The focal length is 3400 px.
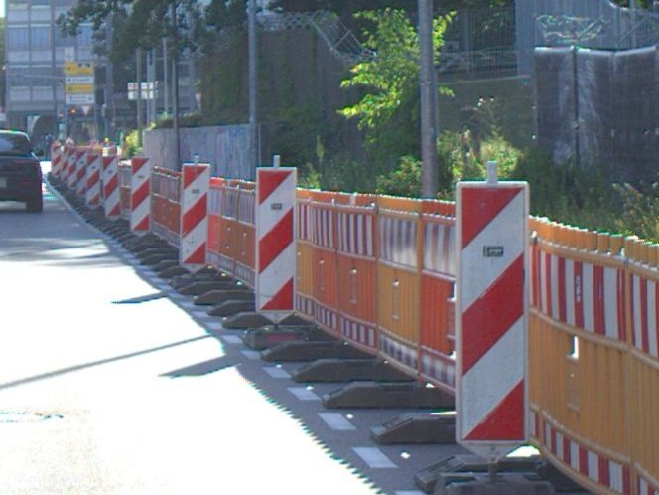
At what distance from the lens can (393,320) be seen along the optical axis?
70.5 ft

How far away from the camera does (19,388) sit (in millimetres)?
20550

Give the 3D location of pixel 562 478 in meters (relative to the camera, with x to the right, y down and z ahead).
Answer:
(0.96, 0.95, 14.22)

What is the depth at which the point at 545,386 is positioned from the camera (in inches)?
536

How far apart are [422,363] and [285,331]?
23.5ft

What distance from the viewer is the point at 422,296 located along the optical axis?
20011 millimetres

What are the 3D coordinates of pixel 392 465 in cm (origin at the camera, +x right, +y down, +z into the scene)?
(29, 100, 1577)

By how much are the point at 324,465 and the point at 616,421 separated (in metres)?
2.90

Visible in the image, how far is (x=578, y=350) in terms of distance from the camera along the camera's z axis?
1374cm

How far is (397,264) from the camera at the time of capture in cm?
2099

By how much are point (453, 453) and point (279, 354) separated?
7950 mm

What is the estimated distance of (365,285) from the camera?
23.1 meters

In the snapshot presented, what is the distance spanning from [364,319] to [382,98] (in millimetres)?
38620

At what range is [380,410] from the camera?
18.5m

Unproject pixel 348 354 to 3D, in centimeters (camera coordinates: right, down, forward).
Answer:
(13, 71, 2277)

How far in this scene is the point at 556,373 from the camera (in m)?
13.5
